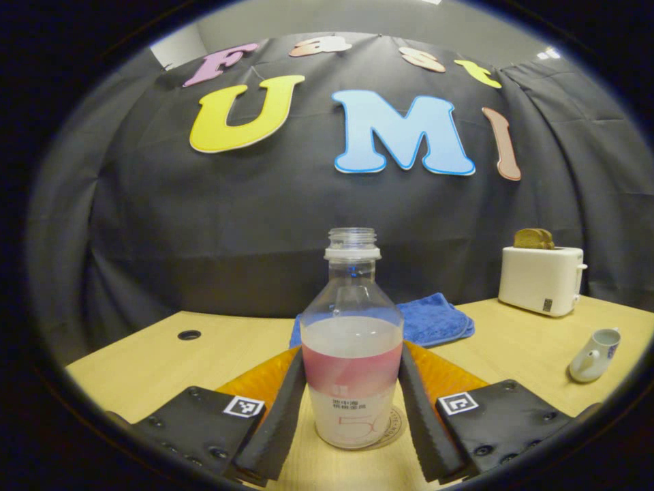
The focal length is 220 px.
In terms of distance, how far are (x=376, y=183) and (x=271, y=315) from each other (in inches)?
17.26

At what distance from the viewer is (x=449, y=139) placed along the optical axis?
0.461m

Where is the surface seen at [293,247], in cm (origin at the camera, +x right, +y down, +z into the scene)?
(-7.4, 0.6, 47.9)

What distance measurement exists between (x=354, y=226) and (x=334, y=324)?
0.384 m

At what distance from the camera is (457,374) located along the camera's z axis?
79 mm

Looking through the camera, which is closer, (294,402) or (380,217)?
(294,402)

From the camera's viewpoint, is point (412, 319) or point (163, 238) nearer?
point (412, 319)

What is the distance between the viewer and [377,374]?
100 mm

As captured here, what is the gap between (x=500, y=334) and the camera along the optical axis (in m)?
0.289

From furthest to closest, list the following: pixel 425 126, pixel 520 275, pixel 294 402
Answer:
pixel 425 126 → pixel 520 275 → pixel 294 402

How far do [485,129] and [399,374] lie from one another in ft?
2.578

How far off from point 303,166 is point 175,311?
0.584 m

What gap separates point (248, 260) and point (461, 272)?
542 millimetres

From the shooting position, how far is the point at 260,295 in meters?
0.493

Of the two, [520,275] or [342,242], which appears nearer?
[342,242]

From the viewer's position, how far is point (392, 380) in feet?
0.350

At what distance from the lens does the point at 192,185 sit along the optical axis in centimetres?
45.8

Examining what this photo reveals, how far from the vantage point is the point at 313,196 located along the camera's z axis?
0.473 meters

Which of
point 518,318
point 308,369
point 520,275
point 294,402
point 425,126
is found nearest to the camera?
point 294,402

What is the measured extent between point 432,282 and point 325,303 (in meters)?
0.464

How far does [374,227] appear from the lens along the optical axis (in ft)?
1.568

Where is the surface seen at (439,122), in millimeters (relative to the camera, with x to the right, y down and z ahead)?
(304, -399, 460)

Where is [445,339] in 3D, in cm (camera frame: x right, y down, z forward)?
(20.8, 19.3, 31.4)
